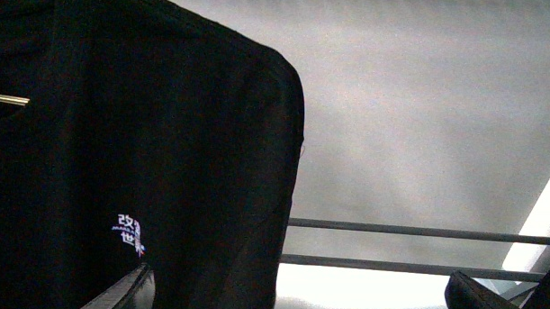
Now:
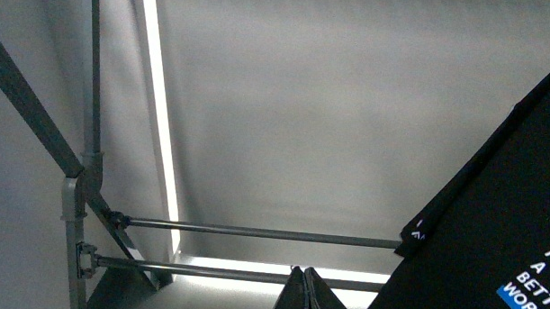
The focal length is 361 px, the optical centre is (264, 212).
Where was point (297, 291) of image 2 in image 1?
on the gripper
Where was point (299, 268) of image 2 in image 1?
on the gripper
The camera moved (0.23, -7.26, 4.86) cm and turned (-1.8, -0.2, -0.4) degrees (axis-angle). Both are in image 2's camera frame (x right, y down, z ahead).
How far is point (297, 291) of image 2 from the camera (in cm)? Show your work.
Same point in image 1: it moves with the camera, so can't triangulate
Estimated depth ≈ 8.7 cm
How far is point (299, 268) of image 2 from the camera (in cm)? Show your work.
Same point in image 1: it moves with the camera, so can't triangulate
Estimated depth ≈ 9.8 cm
